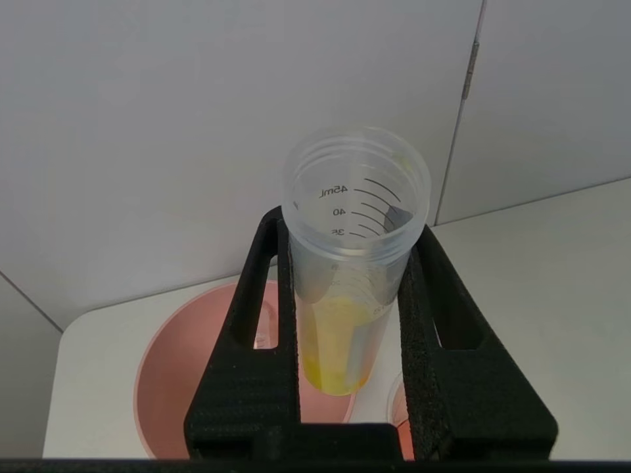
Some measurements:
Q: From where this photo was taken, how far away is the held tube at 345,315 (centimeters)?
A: ~12 cm
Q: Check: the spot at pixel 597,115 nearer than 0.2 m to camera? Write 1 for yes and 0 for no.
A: 0
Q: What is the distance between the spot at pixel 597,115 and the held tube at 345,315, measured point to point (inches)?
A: ~16 in
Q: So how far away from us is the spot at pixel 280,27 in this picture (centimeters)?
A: ~26 cm
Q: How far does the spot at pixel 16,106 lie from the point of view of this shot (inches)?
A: ~10 in
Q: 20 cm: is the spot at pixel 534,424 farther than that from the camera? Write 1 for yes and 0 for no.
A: 0
